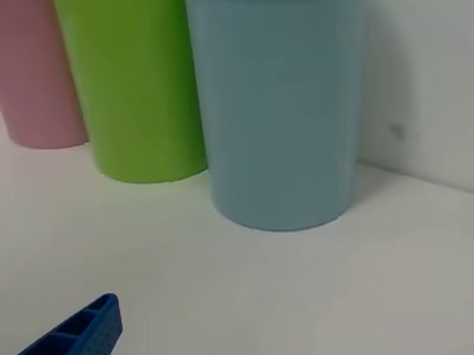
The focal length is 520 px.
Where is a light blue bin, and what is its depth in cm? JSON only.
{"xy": [277, 69], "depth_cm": 41.1}
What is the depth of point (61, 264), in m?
0.446
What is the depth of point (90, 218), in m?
0.507
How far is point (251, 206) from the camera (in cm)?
48.0
